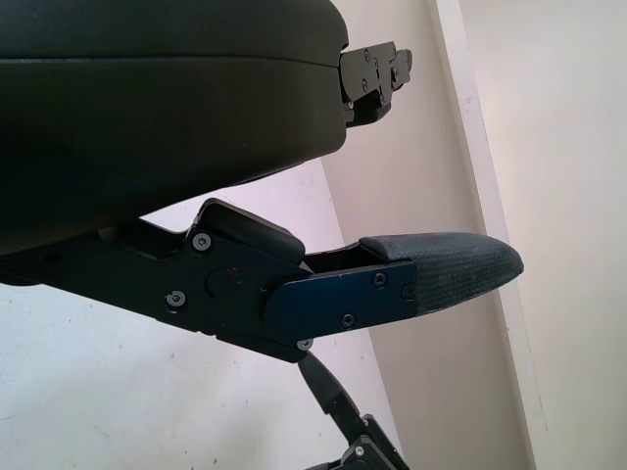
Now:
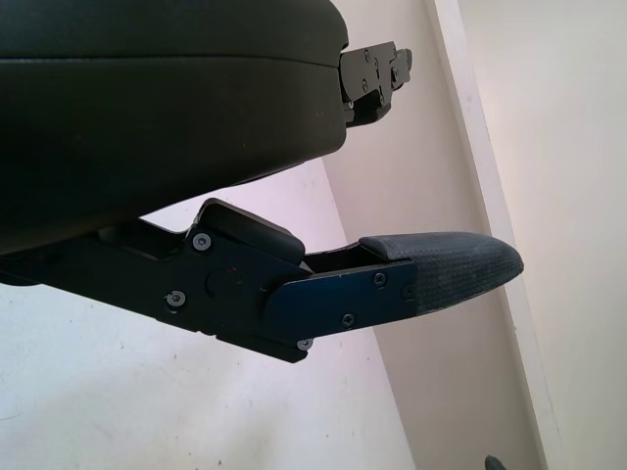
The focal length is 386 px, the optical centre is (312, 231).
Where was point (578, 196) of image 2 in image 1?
[573, 200]
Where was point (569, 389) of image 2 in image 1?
[559, 389]
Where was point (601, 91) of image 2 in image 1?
[598, 97]
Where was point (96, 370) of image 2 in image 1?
[94, 370]
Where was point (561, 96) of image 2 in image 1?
[559, 100]
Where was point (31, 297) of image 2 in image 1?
[31, 296]
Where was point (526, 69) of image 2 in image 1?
[525, 72]
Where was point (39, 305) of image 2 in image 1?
[38, 304]
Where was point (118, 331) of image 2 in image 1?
[116, 330]
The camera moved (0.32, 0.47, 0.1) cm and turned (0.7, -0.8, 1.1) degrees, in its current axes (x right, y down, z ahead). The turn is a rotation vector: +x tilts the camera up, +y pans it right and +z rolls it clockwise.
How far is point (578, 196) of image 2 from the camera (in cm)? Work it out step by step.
Same point in image 1: (573, 200)
Lens distortion: small
Without the rotation = (573, 200) rotated by (-0.7, 0.8, -1.1) degrees = (580, 199)
Shift in y = 199 - 196 = 3 px, too small to triangulate
Depth by eye ≈ 56.0 cm
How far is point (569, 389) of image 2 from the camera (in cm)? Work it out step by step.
Same point in image 1: (559, 389)
Lens distortion: small
Without the rotation = (559, 389) rotated by (-0.7, 0.8, -1.1) degrees = (571, 391)
Shift in x = 571 - 569 = 2 px, too small to triangulate
Depth by eye ≈ 65.0 cm
